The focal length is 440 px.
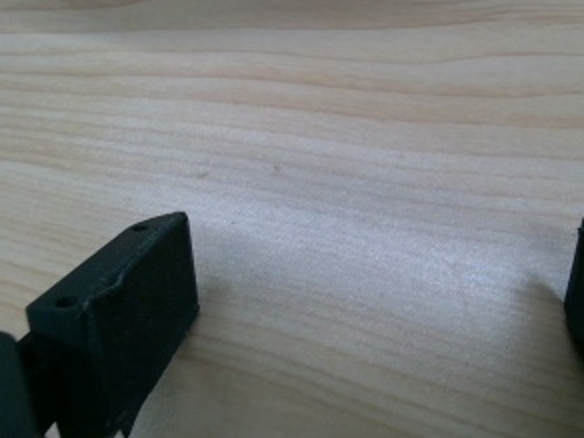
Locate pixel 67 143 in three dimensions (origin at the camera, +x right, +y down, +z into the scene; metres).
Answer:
(-0.061, -0.021, 0.127)

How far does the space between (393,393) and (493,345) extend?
2.4 centimetres

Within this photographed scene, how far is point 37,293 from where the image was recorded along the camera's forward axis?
0.351 ft

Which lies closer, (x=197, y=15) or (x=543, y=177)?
(x=543, y=177)

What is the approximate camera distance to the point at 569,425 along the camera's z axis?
80 millimetres

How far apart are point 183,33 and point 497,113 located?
0.100 m

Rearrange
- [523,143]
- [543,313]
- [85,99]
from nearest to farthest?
[543,313] < [523,143] < [85,99]

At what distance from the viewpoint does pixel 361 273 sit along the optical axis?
10.0 centimetres

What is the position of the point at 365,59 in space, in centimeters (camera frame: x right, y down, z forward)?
(2.2, -4.9, 13.1)

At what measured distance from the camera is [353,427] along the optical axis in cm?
8.6

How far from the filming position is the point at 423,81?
125mm

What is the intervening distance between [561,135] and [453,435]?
0.083 m

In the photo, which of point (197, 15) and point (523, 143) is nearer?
point (523, 143)

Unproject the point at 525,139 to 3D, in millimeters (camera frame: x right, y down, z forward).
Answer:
(64, -22, 112)

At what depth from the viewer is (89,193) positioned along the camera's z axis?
0.118 m

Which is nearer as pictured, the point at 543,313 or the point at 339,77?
the point at 543,313

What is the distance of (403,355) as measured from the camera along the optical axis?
0.091 m

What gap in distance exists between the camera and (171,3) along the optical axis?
0.150m

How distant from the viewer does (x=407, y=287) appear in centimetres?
9.8

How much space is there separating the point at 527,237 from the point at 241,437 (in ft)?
0.257

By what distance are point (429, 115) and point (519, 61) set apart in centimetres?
3.6

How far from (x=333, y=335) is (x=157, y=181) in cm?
6.1

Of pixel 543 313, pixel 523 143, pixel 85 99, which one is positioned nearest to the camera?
pixel 543 313
